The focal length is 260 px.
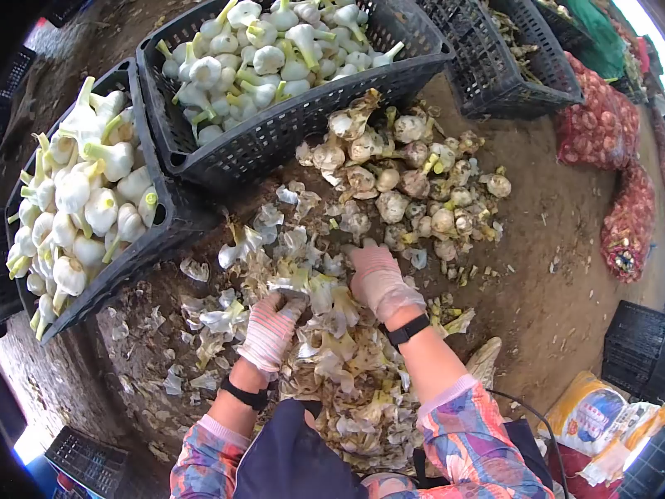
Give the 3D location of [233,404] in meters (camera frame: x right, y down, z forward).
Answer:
(-0.142, 0.214, 0.289)

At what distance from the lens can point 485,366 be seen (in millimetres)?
520

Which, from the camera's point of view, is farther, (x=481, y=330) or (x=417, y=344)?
(x=481, y=330)

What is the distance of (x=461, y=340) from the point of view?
1.838ft

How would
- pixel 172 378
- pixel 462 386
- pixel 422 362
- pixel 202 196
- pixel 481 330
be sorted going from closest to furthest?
pixel 462 386, pixel 422 362, pixel 202 196, pixel 172 378, pixel 481 330

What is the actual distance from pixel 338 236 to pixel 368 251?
0.093 meters

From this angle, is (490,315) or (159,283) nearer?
(159,283)

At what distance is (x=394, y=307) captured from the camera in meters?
0.368

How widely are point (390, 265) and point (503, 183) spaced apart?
0.342m

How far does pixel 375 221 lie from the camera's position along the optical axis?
1.653ft

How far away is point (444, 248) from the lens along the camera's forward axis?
1.634 feet

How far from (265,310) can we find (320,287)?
5.33 inches

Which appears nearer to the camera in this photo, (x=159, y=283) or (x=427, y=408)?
(x=427, y=408)

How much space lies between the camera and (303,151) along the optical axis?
16.74 inches

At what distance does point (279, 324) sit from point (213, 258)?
0.258 m

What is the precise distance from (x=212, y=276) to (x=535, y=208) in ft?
2.718

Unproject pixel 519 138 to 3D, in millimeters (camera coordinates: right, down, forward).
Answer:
(501, -307, 504)

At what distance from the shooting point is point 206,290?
1.600ft

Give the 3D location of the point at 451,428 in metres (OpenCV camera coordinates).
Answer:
(0.143, 0.221, 0.232)

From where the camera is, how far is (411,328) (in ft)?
1.165

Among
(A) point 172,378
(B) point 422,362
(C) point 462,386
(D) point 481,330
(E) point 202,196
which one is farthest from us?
(D) point 481,330

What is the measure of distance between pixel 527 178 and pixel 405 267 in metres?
0.430

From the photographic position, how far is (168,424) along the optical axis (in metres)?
0.456
